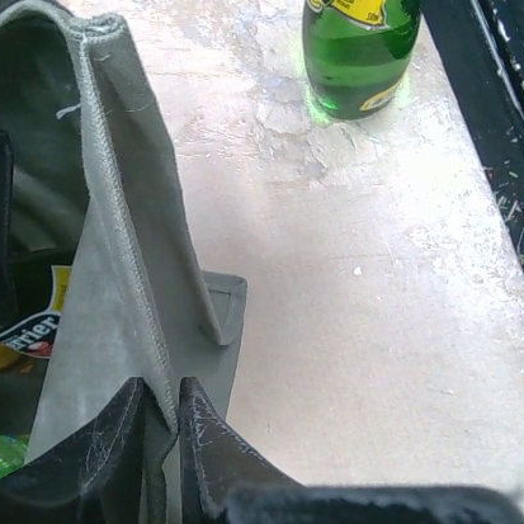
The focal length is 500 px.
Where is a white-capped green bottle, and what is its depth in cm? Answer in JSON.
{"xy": [358, 41], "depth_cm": 27.1}
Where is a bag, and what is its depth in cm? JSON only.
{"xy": [178, 330], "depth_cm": 23.9}
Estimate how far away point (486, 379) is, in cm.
31.3
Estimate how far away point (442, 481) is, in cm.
31.2
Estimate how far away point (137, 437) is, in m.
0.11
